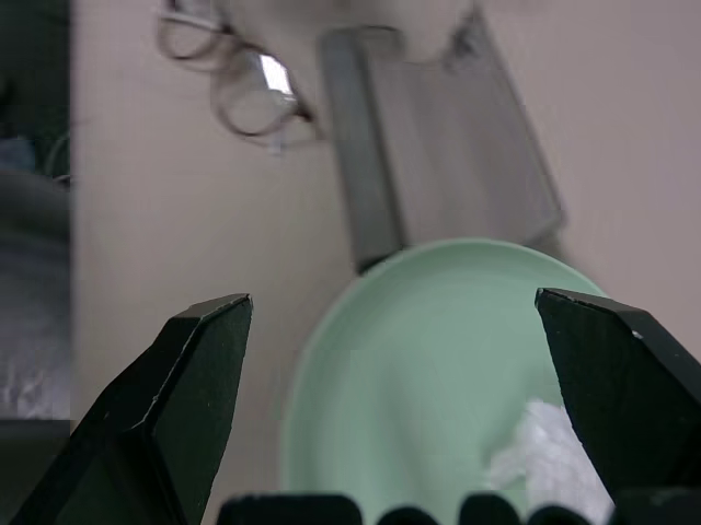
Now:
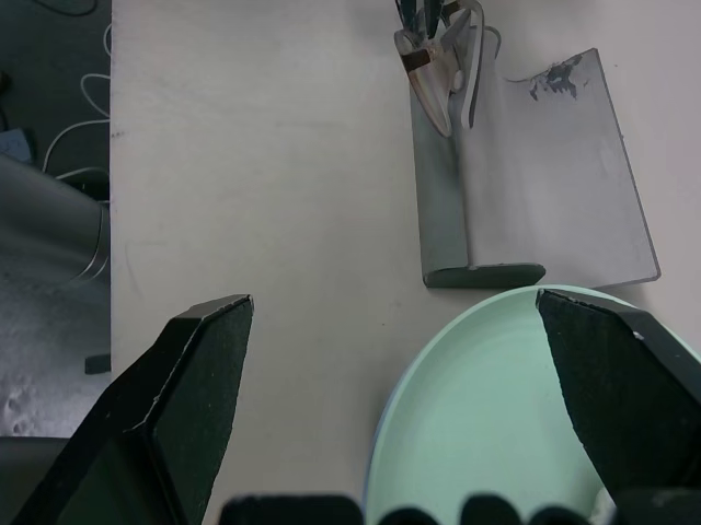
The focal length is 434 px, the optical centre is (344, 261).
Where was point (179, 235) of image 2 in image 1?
[126, 207]
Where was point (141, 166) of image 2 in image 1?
[93, 149]
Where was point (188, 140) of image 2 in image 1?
[135, 124]
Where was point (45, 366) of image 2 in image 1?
[55, 361]
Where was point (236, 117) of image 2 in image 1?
[178, 102]
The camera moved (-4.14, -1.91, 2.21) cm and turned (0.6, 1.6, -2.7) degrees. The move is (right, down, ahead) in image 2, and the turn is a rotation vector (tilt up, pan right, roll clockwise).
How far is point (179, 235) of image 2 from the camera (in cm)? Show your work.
In image 1: (126, 207)
Lens distortion: small
Without the rotation = (126, 207) rotated by (-0.6, -1.6, 2.7) degrees = (114, 200)
Parallax in x = 114 - 179 = -65 px
Pixels from centre = 114 - 344 = -230 px
Depth = (focal length * move right - pixels from centre * move ahead) / parallax = (434 * (-4.14) - (-230) * 2.21) / (-65) = (-1796.76 - (-508.3)) / (-65) = -1288.46 / (-65) = 19.8 cm
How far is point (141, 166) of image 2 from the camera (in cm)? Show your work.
In image 1: (93, 149)
Lens distortion: small
Without the rotation = (93, 149) rotated by (-0.6, -1.6, 2.7) degrees = (83, 140)
Parallax in x = 83 - 141 = -58 px
Pixels from centre = 83 - 344 = -261 px
Depth = (focal length * move right - pixels from centre * move ahead) / parallax = (434 * (-4.14) - (-261) * 2.21) / (-58) = (-1796.76 - (-576.81)) / (-58) = -1219.95 / (-58) = 21.0 cm
